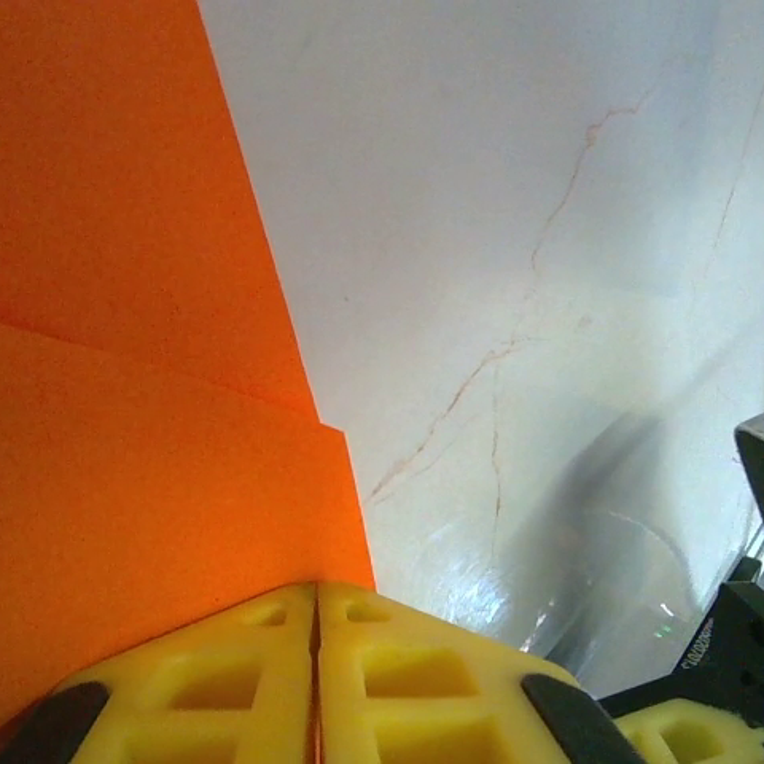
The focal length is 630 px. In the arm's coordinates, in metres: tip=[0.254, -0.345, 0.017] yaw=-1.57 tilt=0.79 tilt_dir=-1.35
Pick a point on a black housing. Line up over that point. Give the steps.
Black housing: at (723, 647)
Where the gripper would land: (306, 610)
Offset right in the image ≈ 0.120 m
Offset up in the image ≈ -0.057 m
Image right, in the arm's axes = (cos(yaw), sin(yaw)) = (cos(-1.57), sin(-1.57)) = (0.001, -1.000)
Image up, in the arm's axes = (-sin(yaw), cos(yaw)) = (1.000, 0.001)
Move = offset right * image right + offset up * image up = 0.120 * (0.001, -1.000) + (-0.057) * (1.000, 0.001) = (-0.057, -0.120) m
Target = tip + move = (0.254, -0.345) + (-0.057, -0.120) = (0.197, -0.465) m
Distance to move = sqrt((-0.057)^2 + (-0.120)^2) = 0.133 m
Already lined up (within 0.02 m)? 0.133 >= 0.02, so no
